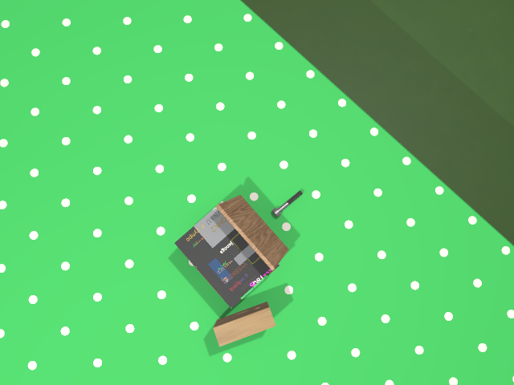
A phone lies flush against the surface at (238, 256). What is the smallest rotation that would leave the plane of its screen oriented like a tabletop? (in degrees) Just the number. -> 0
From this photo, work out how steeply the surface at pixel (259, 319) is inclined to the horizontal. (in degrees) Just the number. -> 0
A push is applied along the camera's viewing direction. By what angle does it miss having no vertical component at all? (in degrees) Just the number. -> 84
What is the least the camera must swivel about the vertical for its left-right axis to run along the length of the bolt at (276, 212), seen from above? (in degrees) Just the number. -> 40
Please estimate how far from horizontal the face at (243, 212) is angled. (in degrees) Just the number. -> 72
